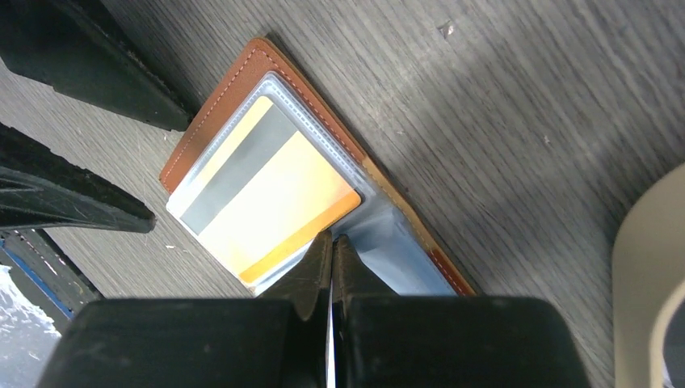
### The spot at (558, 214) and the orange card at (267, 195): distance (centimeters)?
10.6

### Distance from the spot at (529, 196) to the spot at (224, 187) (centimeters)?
11.8

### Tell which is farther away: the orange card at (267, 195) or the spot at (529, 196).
orange card at (267, 195)

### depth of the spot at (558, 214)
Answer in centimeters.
11.4

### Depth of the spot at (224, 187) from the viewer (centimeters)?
15.1

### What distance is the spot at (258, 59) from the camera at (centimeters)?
12.7

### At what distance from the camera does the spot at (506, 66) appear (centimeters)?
10.2

